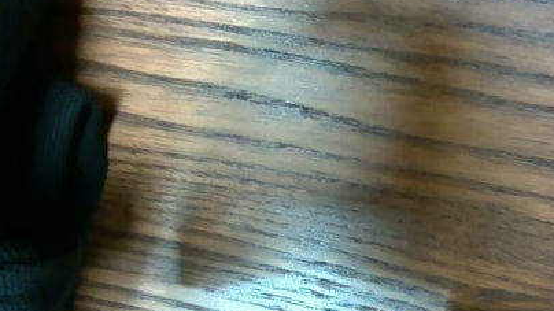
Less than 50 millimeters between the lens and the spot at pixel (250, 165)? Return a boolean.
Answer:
false
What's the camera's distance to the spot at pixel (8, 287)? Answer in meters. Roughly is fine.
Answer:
0.08 meters
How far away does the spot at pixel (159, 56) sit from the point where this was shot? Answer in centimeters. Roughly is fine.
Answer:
10 centimeters
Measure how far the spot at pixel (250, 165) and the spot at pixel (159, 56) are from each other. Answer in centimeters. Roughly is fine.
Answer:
3 centimeters
